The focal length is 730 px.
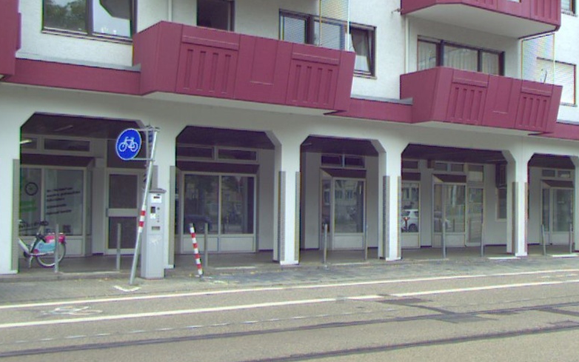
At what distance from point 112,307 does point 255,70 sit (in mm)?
6558

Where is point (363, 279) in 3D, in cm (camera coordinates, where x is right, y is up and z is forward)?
(141, -181, 1393)

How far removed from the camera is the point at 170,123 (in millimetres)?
15487

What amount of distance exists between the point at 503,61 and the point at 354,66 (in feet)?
18.2

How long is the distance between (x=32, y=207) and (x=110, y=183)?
7.06 feet

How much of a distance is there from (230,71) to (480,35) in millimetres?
9199

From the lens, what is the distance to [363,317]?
9268 millimetres

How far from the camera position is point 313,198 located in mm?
22373

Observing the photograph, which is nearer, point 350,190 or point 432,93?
point 432,93

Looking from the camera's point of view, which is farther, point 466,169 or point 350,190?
point 466,169

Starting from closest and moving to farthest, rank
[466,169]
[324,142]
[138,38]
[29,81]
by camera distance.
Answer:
[29,81] < [138,38] < [324,142] < [466,169]

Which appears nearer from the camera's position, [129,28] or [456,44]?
[129,28]

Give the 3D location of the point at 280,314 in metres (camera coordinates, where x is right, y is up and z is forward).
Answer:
(-0.11, -1.64, 9.31)

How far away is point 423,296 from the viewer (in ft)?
37.4

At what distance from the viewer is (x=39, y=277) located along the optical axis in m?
13.2

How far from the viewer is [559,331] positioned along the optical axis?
8259 mm

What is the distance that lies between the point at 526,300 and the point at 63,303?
6815 mm

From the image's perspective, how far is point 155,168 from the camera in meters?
15.3

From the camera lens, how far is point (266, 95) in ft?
50.7

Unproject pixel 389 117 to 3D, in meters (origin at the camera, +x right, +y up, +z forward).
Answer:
(2.55, 1.58, 18.76)

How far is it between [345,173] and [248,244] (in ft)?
13.2

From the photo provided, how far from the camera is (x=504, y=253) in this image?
817 inches

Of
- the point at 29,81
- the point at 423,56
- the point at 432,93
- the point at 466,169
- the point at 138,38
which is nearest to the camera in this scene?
the point at 29,81
